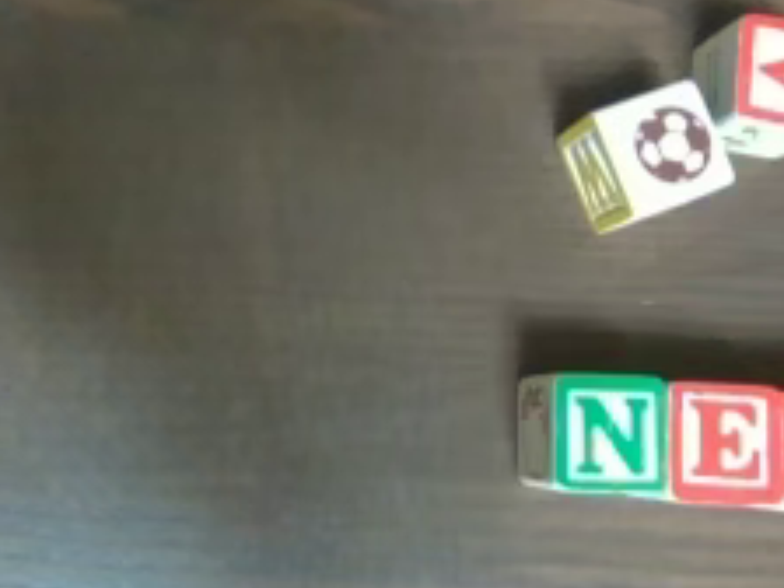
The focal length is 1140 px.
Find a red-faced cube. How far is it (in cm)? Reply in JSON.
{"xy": [775, 61], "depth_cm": 30.5}
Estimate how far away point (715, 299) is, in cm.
32.4
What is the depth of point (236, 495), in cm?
30.6
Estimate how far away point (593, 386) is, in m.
0.29
